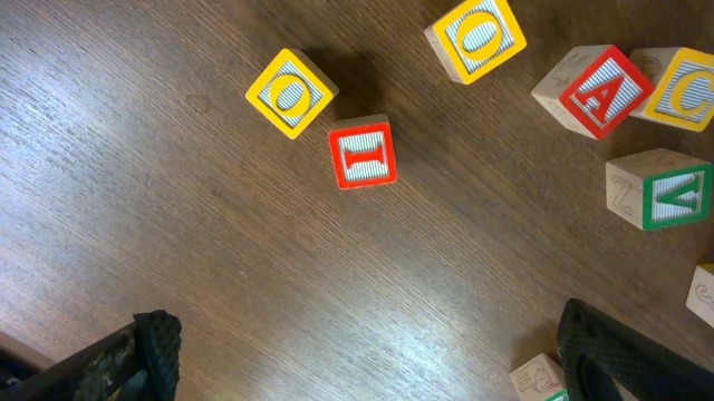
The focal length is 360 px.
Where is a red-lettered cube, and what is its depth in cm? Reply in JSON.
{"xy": [360, 135], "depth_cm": 17.1}
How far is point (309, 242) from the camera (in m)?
0.228
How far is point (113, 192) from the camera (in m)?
0.223
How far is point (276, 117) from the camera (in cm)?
17.0
